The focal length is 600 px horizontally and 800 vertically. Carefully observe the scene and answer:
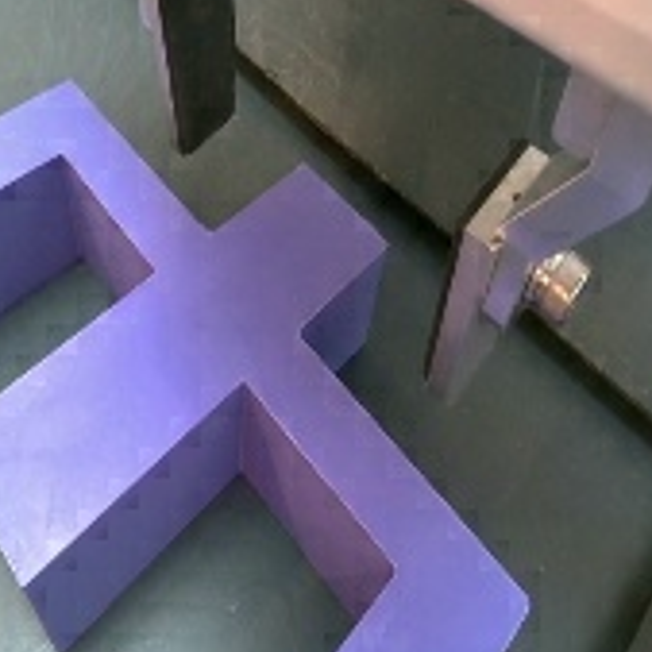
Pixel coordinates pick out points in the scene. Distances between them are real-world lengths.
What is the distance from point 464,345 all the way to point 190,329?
2.30 inches

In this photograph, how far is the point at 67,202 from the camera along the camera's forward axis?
16.3 centimetres

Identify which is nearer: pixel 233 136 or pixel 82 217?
pixel 82 217

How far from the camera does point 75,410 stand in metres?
0.118

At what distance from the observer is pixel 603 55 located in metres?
0.068

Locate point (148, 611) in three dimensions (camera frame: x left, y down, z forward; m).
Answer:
(0.040, 0.048, 0.130)

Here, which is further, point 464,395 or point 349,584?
point 464,395

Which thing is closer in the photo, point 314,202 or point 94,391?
point 94,391

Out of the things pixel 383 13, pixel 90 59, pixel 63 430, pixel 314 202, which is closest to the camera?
pixel 63 430

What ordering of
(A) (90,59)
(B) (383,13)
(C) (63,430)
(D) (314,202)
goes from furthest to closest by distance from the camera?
(A) (90,59) > (B) (383,13) > (D) (314,202) > (C) (63,430)

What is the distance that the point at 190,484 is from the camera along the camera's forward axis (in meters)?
0.131

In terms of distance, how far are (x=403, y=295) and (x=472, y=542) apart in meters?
0.080

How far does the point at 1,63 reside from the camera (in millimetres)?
217

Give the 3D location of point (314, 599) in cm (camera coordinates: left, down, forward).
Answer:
(0.3, 4.7, 13.7)

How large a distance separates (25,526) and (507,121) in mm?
152

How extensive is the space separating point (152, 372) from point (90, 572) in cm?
3.3

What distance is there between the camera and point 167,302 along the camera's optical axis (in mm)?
135

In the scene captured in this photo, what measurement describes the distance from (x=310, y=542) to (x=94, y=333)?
0.195 ft

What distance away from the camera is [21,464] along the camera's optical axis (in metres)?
0.111

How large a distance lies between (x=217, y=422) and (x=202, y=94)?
0.240 ft

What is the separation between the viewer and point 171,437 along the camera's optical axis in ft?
0.388

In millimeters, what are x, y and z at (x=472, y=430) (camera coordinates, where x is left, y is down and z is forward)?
(-39, 21, 166)

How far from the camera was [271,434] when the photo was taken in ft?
0.416
